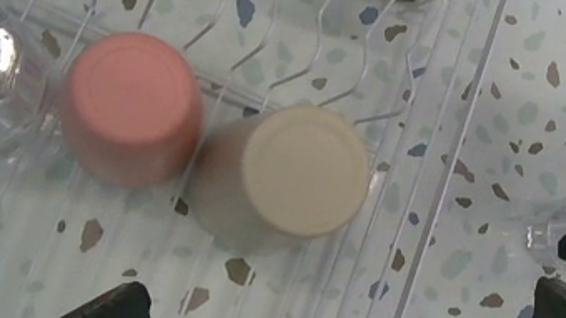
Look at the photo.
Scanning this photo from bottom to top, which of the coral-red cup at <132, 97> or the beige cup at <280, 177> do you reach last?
the coral-red cup

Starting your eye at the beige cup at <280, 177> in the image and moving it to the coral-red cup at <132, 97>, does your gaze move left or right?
left

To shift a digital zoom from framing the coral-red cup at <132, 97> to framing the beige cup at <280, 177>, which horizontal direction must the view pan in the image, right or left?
right

